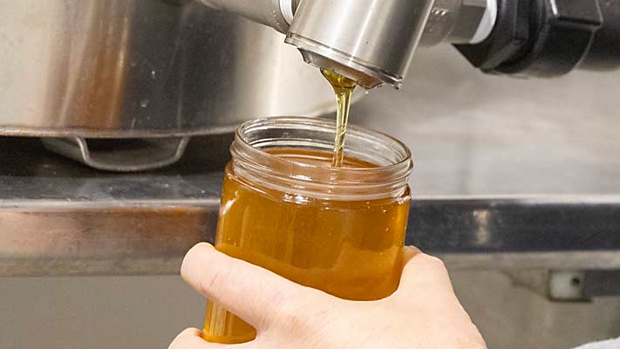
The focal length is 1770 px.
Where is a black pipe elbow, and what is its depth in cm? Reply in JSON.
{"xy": [573, 9], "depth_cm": 95.1}
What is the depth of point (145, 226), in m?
0.889
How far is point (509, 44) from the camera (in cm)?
95.6
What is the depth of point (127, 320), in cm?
95.6
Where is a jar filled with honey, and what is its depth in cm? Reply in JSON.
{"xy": [313, 212], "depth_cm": 75.6}
